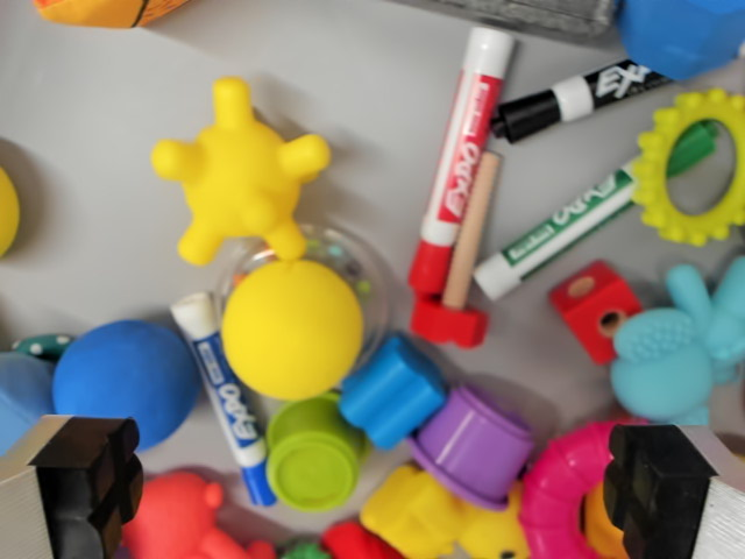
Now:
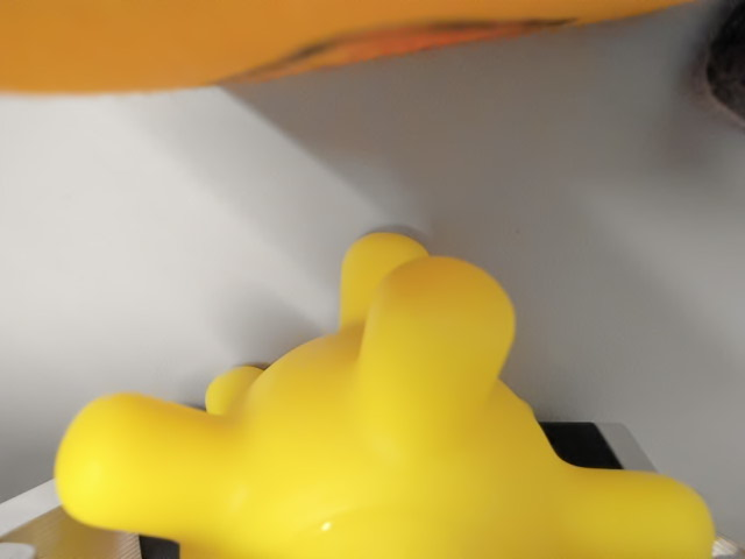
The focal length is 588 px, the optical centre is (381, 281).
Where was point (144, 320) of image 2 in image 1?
[152, 129]
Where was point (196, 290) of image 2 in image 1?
[166, 111]
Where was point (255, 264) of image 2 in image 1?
[183, 94]
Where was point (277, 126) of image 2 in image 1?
[173, 39]
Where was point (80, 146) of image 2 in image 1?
[111, 69]
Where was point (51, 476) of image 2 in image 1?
[139, 206]
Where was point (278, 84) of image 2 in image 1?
[168, 24]
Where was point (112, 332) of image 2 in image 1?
[142, 138]
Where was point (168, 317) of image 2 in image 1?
[160, 125]
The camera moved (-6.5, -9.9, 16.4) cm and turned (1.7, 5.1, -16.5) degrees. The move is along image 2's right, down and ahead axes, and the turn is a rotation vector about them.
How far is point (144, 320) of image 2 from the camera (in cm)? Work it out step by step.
In image 1: (152, 129)
Lens distortion: small
Without the rotation = (152, 129) rotated by (-1.7, -5.1, 16.5) degrees = (145, 74)
Parallax in y = 74 - 320 = -246 px
Pixels from centre = 74 - 281 = -207 px
Depth = (focal length * move down - pixels from centre * move ahead) / parallax = (588 * (-9.9) - (-207) * 16.4) / (-246) = (-5821.2 - (-3394.8)) / (-246) = -2426.4 / (-246) = 9.9 cm
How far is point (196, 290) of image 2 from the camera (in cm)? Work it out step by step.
In image 1: (166, 111)
Lens distortion: small
Without the rotation = (166, 111) rotated by (-1.7, -5.1, 16.5) degrees = (165, 62)
Parallax in y = 62 - 290 = -228 px
Pixels from centre = 62 - 281 = -219 px
Depth = (focal length * move down - pixels from centre * move ahead) / parallax = (588 * (-9.9) - (-219) * 16.4) / (-228) = (-5821.2 - (-3591.6)) / (-228) = -2229.6 / (-228) = 9.8 cm
